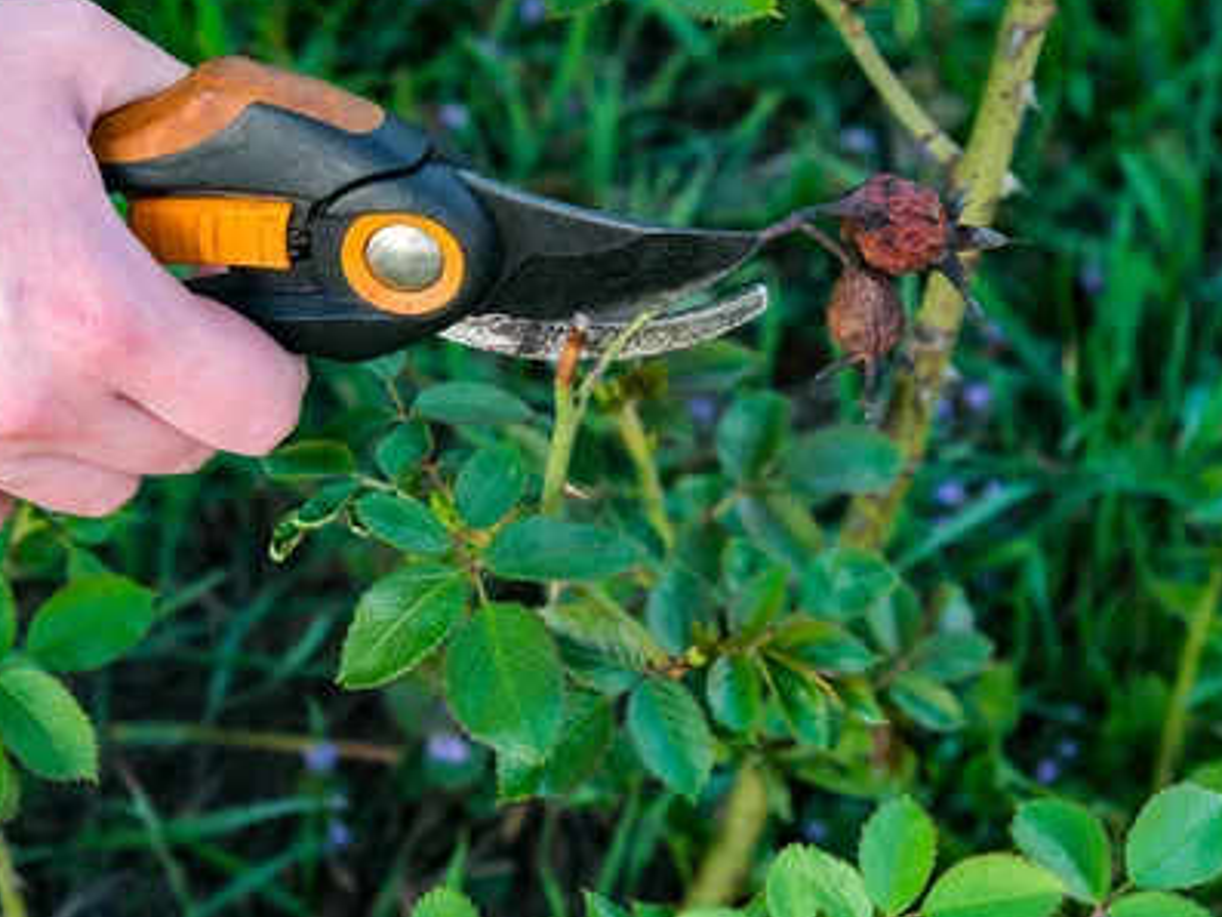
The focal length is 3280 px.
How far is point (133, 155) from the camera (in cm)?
59.3
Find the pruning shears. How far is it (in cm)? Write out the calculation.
Pixel: (389, 229)
Endpoints: (93, 149), (746, 321)
Apparent span = √((746 - 93)² + (321 - 149)²) = 675 px
Actual span ≈ 12.3 cm
Distance = focal length × actual span / apparent span = 3280 × 12.3 / 675 = 59.8 cm
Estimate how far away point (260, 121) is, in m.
0.589
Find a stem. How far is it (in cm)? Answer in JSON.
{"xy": [857, 41], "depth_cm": 64.7}
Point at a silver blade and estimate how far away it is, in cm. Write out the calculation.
Pixel: (607, 330)
Endpoints: (447, 340), (764, 309)
Apparent span = √((764 - 447)² + (340 - 309)²) = 319 px
Actual span ≈ 6.0 cm
Distance = focal length × actual span / apparent span = 3280 × 6.0 / 319 = 61.7 cm
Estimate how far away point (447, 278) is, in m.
0.602
